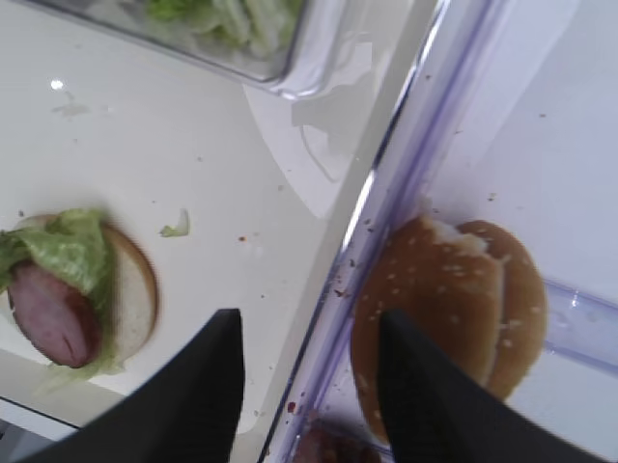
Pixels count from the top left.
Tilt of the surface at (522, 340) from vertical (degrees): 64
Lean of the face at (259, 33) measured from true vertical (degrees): 39
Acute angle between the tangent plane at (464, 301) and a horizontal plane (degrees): 45
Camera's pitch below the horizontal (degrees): 64
